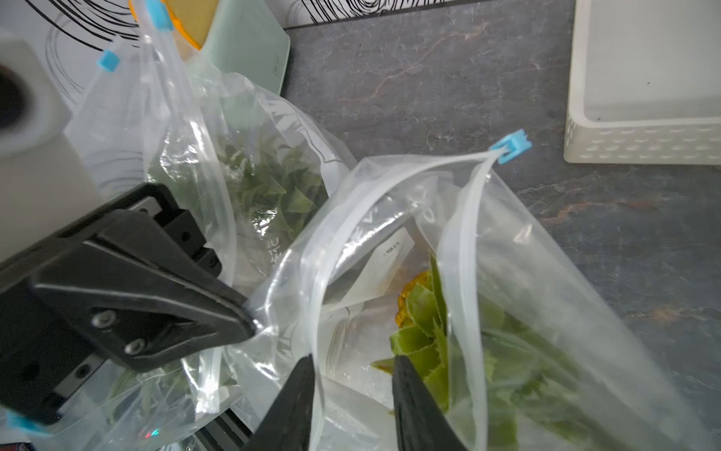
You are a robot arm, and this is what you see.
Figure out the distance from the fingertips to the white perforated basket at (644, 90). [m]
Answer: 0.409 m
